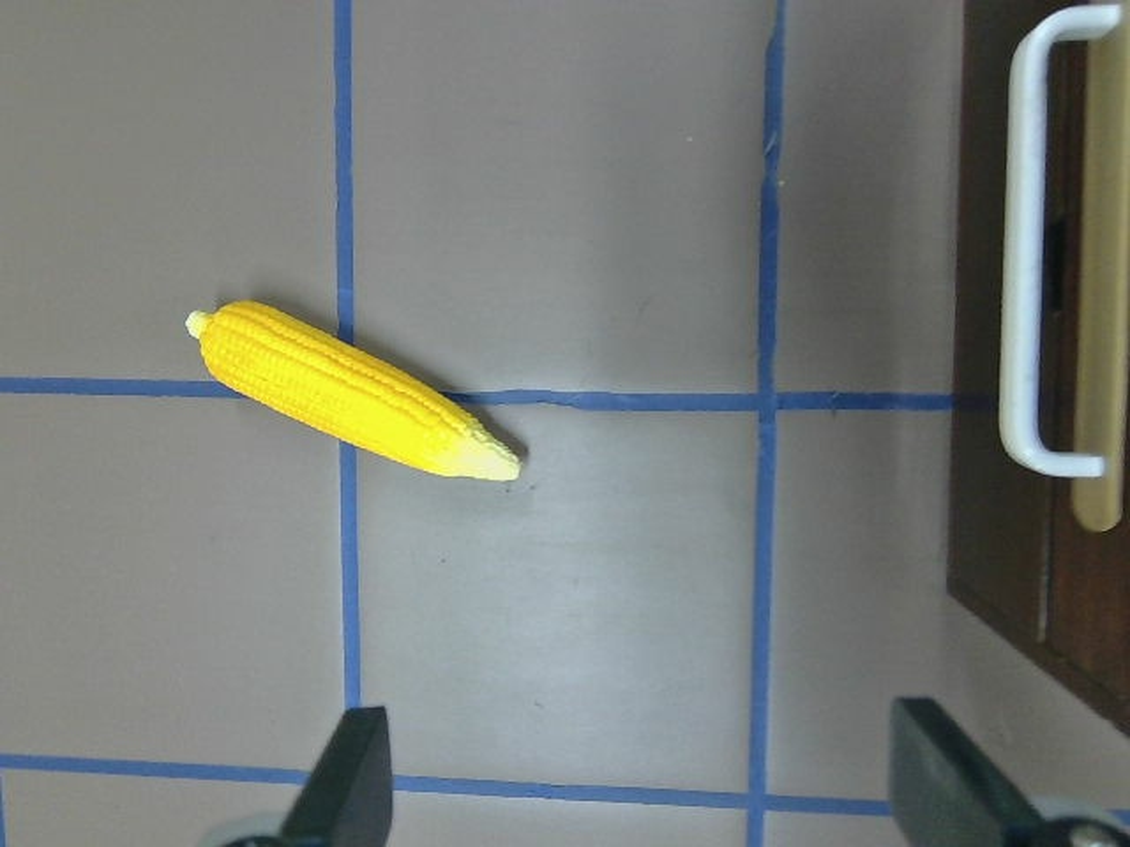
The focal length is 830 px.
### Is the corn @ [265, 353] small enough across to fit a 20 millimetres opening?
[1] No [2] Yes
[1] No

